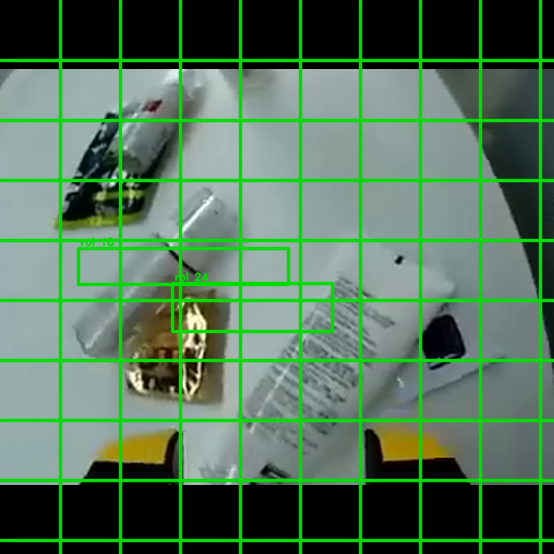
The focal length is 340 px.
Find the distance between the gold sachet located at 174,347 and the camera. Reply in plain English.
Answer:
Its depth is about 7.3 inches.
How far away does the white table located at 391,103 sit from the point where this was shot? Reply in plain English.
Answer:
It's 8.4 inches away.
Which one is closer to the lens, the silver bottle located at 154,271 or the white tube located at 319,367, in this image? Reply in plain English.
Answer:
The white tube is nearer the lens.
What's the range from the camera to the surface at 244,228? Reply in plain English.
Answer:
It's 8.1 inches away.
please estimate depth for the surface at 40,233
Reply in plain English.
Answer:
Maybe 11.0 inches.
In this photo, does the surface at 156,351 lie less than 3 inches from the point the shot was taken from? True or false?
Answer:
false
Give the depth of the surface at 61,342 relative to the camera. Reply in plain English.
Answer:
Maybe 8.6 inches.
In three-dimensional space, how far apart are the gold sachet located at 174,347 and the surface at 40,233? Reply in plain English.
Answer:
Roughly 8.7 inches in a straight line.
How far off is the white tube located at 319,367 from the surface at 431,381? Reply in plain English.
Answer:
About 2.3 inches.
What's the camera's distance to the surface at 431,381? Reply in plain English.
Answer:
Close to 5.7 inches.
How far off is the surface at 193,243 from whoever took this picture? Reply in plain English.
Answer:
The surface at 193,243 sits about 7.4 inches away.
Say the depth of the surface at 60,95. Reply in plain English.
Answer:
Estimated at 16.6 inches.
